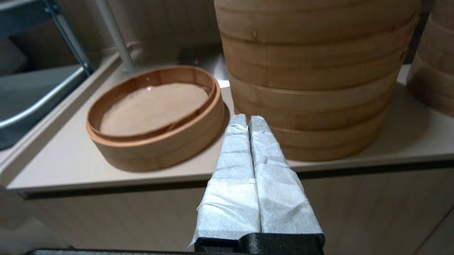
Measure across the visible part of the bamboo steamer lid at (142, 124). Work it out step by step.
Real size ~ 23.3 cm
Edge pixels: (95, 144), (220, 94)
Apparent size = sqrt((220 - 95)**2 + (144 - 94)**2) = 135 px
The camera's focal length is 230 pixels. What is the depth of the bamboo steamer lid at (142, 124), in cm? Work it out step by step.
Depth = focal length * real size / apparent size = 230 * 23.3 / 135 = 39.7 cm
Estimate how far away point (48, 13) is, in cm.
61.2
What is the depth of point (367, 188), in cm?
38.5
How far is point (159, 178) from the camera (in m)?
0.389
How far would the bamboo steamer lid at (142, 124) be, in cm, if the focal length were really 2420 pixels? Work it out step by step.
Depth = focal length * real size / apparent size = 2420 * 23.3 / 135 = 417.7 cm
